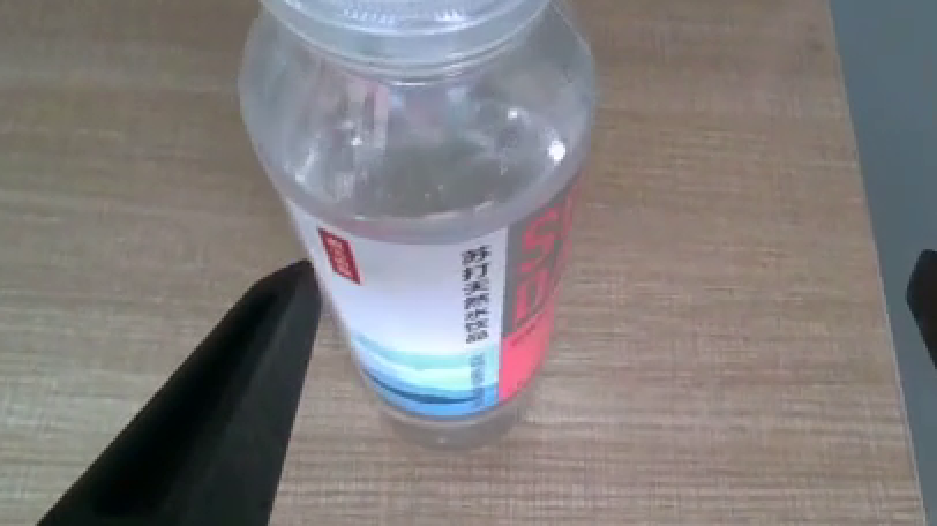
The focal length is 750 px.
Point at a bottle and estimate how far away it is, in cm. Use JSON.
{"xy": [418, 68], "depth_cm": 9.5}
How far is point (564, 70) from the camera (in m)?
0.115
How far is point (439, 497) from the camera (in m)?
0.241
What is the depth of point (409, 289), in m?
0.129
